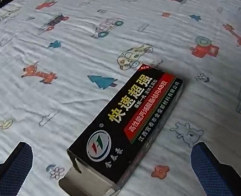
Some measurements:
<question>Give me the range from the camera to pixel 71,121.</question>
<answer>17.9 cm</answer>
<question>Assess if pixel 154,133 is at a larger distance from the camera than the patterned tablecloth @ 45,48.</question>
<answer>no</answer>
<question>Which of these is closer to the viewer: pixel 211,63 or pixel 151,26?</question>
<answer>pixel 211,63</answer>
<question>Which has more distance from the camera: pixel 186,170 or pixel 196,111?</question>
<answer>pixel 196,111</answer>
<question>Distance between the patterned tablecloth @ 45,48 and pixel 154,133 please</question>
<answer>18.1 cm</answer>
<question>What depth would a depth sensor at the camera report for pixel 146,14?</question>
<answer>27.3 cm</answer>
